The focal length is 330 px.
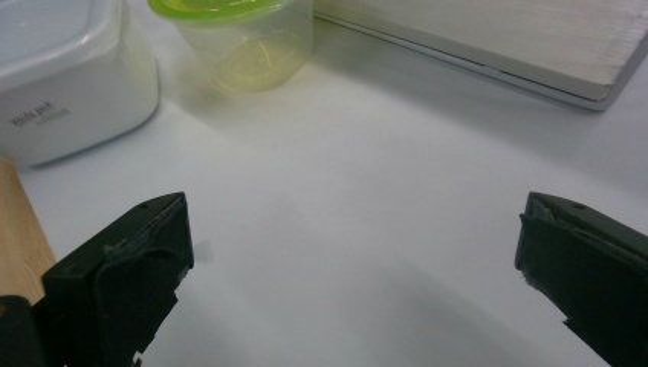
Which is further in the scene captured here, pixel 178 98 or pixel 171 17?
pixel 178 98

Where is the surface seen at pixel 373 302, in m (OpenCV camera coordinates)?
(0.021, 0.049, 0.136)

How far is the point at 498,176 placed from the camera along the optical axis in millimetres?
161

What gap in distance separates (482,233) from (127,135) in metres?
0.225

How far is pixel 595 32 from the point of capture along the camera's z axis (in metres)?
0.185

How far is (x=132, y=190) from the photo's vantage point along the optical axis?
0.640ft

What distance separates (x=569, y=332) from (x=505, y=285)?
2.5 centimetres

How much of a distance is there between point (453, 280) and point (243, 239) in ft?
0.319

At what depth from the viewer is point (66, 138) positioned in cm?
20.4

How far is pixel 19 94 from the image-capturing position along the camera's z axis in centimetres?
17.1

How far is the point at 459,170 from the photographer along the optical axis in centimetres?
16.6

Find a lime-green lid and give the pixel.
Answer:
(225, 6)

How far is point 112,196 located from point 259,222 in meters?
0.097

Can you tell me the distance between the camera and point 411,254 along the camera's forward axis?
5.73 inches

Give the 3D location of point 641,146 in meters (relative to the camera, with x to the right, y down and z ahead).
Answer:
(0.152, -0.018, 0.158)

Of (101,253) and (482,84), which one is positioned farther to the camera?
(482,84)

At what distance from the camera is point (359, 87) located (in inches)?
8.45

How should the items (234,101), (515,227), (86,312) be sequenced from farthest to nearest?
(234,101)
(515,227)
(86,312)
